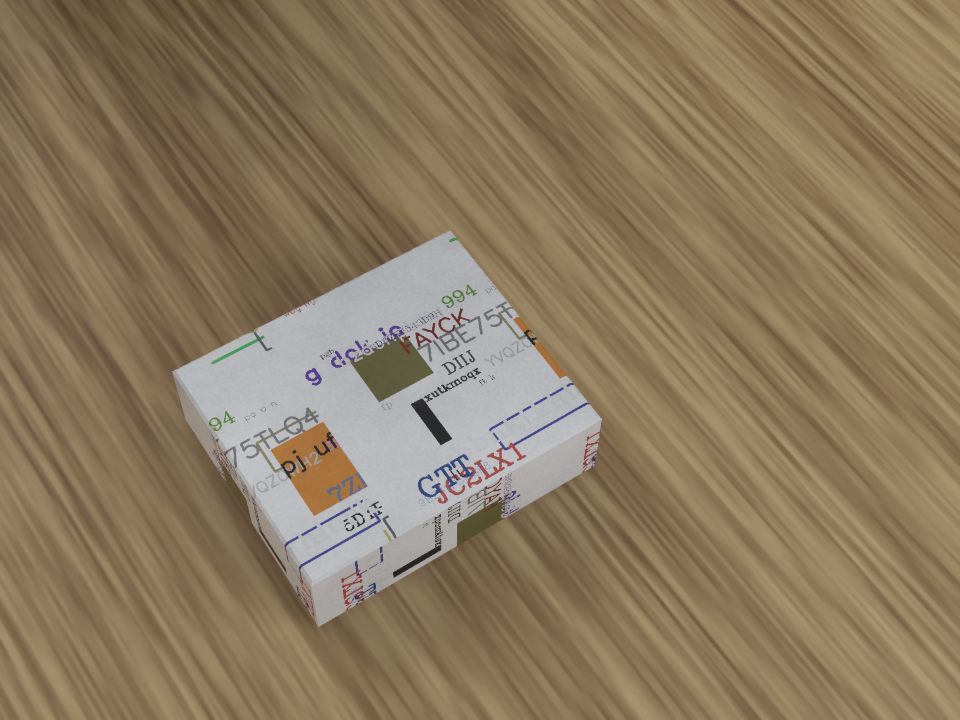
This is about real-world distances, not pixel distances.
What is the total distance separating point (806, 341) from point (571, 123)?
0.103m

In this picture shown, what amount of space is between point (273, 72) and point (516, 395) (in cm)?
15.7

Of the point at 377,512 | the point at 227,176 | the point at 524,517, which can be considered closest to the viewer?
the point at 377,512

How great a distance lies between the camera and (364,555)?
14.95 inches

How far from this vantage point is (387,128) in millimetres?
486

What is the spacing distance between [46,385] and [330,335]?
8.4cm

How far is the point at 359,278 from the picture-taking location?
42.3 centimetres

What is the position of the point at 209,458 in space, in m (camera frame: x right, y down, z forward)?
(-0.073, 0.027, 0.422)

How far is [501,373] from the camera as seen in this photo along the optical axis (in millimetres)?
408

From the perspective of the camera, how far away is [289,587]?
40.2 cm

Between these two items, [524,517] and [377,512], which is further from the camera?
[524,517]

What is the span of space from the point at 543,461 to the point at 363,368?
5.3cm

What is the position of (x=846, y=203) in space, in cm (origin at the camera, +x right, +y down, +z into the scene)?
(11.1, -4.7, 47.3)

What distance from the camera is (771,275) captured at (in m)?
0.458

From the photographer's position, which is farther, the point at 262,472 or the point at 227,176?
the point at 227,176

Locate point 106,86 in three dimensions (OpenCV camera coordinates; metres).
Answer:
(-0.118, -0.086, 0.494)

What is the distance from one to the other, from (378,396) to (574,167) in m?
0.116

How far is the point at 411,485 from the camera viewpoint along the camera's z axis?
1.278ft

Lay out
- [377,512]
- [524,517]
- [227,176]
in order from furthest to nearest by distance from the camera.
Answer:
1. [227,176]
2. [524,517]
3. [377,512]

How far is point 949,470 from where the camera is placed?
424 mm

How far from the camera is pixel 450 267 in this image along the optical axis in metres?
0.426

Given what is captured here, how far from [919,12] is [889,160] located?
0.217 feet
